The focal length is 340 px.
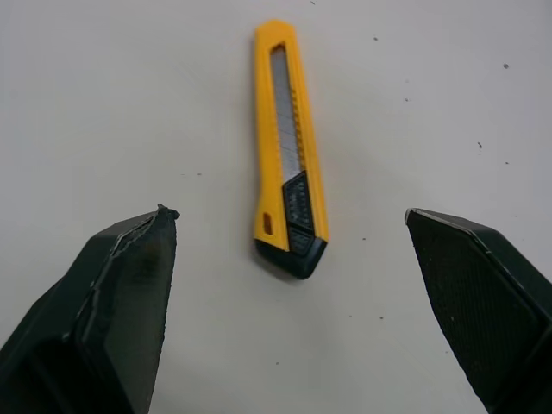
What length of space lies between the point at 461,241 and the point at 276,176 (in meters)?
0.11

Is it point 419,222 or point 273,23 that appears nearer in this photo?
point 419,222

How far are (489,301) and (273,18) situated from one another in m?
0.19

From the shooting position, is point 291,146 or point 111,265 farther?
point 291,146

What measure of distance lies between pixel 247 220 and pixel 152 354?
0.321ft

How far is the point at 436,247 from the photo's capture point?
0.09 m

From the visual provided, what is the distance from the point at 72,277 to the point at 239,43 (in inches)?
6.97

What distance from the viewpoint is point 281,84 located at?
184 millimetres

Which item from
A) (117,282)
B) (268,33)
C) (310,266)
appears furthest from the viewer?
(268,33)

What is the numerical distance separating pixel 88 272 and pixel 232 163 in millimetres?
123

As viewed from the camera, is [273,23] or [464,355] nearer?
[464,355]

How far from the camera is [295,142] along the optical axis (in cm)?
17.3

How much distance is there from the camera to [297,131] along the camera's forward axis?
17.4 cm

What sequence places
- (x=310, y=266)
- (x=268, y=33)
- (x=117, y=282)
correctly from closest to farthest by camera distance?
(x=117, y=282) → (x=310, y=266) → (x=268, y=33)

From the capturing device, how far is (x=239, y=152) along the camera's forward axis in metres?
0.18

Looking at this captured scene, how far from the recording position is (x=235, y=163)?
178 mm

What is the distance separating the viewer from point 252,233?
6.56 inches

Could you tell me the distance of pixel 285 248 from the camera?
15.8cm

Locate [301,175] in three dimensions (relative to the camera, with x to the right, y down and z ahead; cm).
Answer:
(1.3, -1.5, 16.7)

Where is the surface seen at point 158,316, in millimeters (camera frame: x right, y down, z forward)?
(-28, 26, 81)

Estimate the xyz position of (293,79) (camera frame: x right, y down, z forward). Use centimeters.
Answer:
(1.0, -6.8, 18.3)

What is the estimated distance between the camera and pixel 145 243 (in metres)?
0.08
